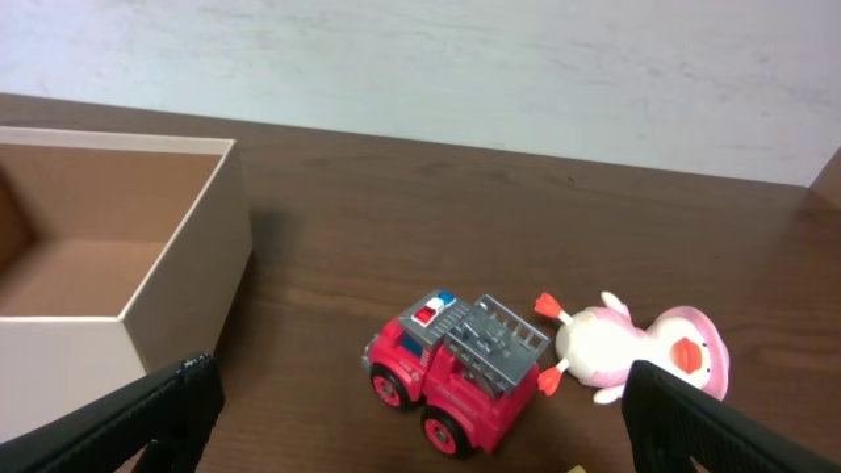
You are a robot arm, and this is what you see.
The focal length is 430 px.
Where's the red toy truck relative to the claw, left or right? right
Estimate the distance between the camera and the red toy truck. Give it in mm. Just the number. 223
